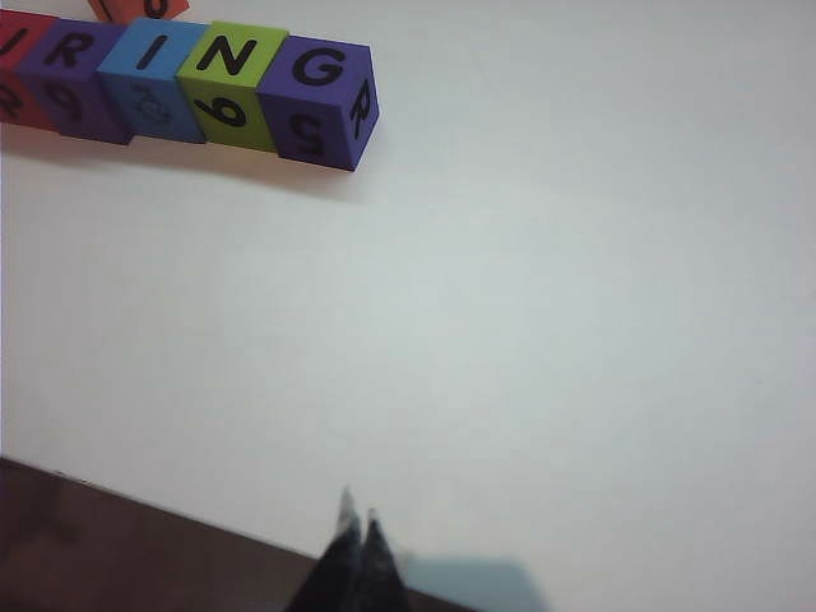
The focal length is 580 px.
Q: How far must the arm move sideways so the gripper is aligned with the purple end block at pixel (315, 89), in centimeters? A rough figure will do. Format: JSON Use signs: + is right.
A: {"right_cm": -5}
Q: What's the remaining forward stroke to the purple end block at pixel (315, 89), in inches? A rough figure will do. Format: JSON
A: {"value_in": 10}
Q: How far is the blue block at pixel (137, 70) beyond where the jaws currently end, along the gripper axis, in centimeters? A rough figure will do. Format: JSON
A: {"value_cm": 29}
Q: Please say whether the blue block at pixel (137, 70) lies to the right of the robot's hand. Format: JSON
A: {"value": false}
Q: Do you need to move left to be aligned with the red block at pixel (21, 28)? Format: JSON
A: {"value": true}
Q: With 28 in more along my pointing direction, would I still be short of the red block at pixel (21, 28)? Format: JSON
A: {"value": false}
